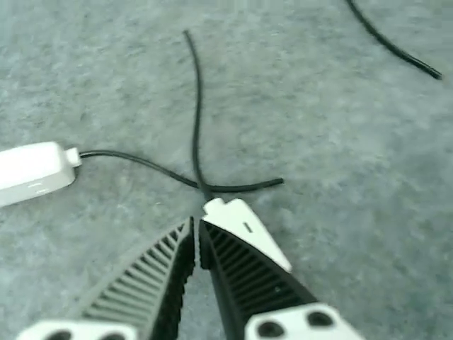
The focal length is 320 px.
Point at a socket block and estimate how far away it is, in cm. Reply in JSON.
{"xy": [35, 171], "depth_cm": 17.5}
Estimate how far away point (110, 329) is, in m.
0.072
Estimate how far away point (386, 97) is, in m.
0.236
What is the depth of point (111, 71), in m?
0.234
